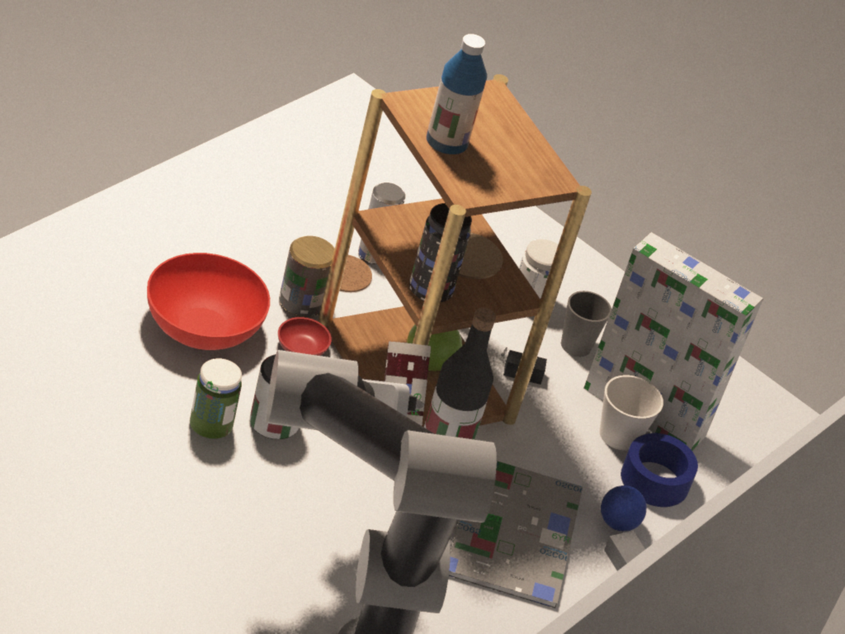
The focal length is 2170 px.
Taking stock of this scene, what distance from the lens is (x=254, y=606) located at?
291.6 cm

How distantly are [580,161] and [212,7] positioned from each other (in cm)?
94.7

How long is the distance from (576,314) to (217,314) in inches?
21.83

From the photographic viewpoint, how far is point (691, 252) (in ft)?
15.733

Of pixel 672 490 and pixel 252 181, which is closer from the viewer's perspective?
pixel 672 490

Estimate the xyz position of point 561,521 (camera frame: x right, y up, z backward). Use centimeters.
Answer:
(20.1, -29.5, -313.4)

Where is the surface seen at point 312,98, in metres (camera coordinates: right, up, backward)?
(-0.192, 0.381, -3.779)

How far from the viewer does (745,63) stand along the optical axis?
5.399 m

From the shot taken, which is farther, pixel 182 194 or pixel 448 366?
pixel 182 194

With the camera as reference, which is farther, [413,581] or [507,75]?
[507,75]

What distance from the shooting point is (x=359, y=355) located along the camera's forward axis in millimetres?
3300

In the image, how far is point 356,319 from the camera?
3.358 meters

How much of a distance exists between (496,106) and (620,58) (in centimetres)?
226.8

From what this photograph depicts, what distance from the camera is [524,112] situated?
3093mm

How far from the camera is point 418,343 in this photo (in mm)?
3049

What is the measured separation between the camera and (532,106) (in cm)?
507.7

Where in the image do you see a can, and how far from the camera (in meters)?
(306,276), 3.299 meters

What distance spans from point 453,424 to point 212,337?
1.277 ft
